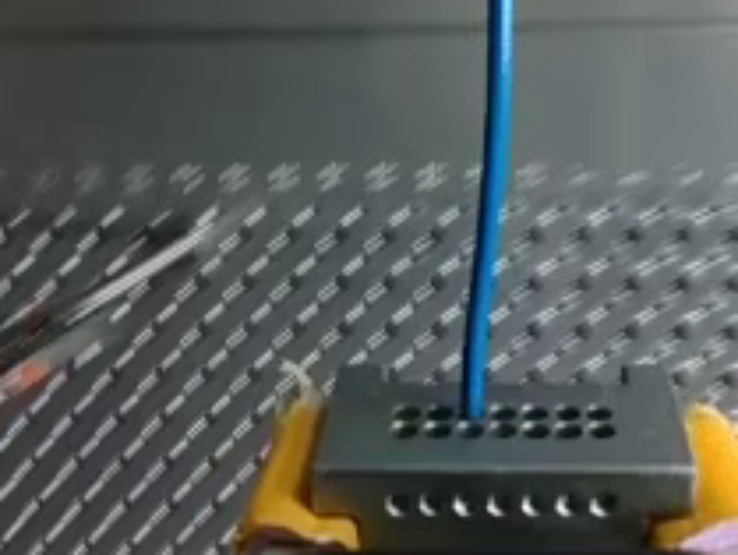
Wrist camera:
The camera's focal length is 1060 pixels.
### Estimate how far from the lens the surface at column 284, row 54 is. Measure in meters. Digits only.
0.421

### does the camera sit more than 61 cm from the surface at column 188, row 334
No

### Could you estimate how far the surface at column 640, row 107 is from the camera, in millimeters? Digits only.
399

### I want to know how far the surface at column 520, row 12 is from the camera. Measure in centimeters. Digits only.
39.8

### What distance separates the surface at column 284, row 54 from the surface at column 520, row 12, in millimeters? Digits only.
94

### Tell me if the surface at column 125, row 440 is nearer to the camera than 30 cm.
No

